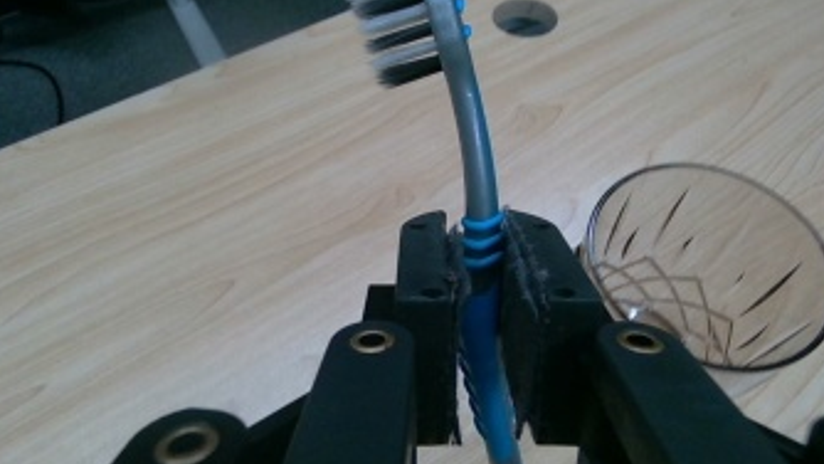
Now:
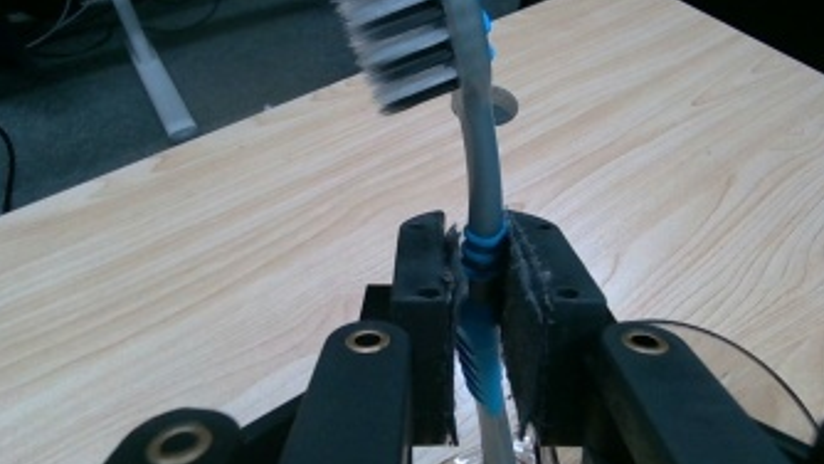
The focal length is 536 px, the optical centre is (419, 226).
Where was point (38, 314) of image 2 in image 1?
[127, 197]
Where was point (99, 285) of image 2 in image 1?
[177, 173]
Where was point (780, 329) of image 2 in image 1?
[805, 216]
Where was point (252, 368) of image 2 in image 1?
[317, 242]
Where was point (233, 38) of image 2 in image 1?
out of view
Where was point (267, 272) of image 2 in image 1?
[326, 163]
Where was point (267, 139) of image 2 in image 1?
[320, 49]
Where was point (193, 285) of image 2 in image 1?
[260, 173]
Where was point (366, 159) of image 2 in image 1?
hidden
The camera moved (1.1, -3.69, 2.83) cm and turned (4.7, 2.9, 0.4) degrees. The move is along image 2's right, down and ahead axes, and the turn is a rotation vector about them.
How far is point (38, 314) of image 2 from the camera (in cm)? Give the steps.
Same point in image 1: (127, 197)
Lens distortion: small
With the camera's turn undone = (127, 197) rotated by (-4.7, -2.9, -0.4) degrees = (91, 243)
Parallax in y = 243 - 314 = -71 px
Pixels from centre = 243 - 226 = 17 px
Depth = (focal length * move down - pixels from centre * move ahead) / parallax = (536 * (-3.69) - 17 * 2.83) / (-71) = (-1977.84 - 48.11) / (-71) = -2025.95 / (-71) = 28.5 cm
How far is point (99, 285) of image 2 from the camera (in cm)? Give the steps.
Same point in image 1: (177, 173)
Lens distortion: small
With the camera's turn undone = (177, 173) rotated by (-4.7, -2.9, -0.4) degrees = (145, 218)
Parallax in y = 218 - 285 = -67 px
Pixels from centre = 218 - 226 = -8 px
Depth = (focal length * move down - pixels from centre * move ahead) / parallax = (536 * (-3.69) - (-8) * 2.83) / (-67) = (-1977.84 - (-22.64)) / (-67) = -1955.2 / (-67) = 29.2 cm
